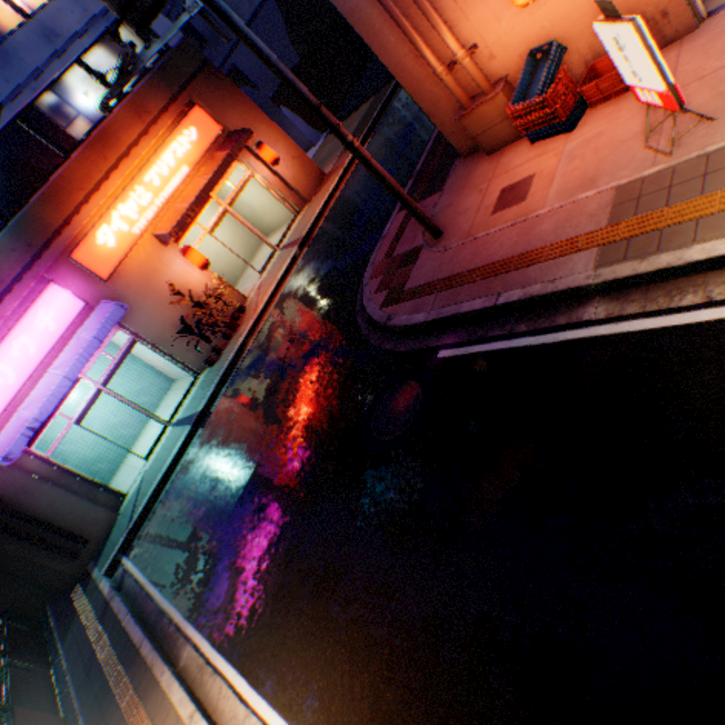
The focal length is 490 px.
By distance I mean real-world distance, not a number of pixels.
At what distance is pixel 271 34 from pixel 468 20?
1669 centimetres

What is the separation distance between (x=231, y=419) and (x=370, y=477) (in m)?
6.42

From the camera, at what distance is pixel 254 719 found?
6086 mm

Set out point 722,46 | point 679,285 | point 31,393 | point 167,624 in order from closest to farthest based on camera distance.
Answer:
point 679,285, point 722,46, point 167,624, point 31,393

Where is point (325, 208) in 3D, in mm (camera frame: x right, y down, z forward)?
(-1340, -5534, 17478)

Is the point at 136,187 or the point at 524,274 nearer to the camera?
the point at 524,274

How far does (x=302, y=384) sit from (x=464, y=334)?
4366mm

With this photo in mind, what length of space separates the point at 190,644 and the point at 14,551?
7.71 metres

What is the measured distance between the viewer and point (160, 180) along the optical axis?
15821mm

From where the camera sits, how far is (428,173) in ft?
38.2

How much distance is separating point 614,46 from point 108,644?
12878 mm

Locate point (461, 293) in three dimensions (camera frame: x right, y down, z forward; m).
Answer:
(1.53, -1.10, 7.72)

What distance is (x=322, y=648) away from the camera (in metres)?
5.96

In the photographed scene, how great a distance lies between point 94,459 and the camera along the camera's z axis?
55.3 feet

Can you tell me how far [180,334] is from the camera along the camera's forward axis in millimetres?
15949

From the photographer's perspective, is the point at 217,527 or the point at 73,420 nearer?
the point at 217,527

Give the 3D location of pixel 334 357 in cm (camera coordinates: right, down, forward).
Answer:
(-59, -11, 1019)

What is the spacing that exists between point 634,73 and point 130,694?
37.7 feet

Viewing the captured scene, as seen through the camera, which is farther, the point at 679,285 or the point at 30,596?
the point at 30,596

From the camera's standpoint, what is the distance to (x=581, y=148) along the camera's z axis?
7.58 meters

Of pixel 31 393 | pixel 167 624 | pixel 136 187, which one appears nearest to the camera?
pixel 167 624

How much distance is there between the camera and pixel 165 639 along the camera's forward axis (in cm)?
870

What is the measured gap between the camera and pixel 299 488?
833cm
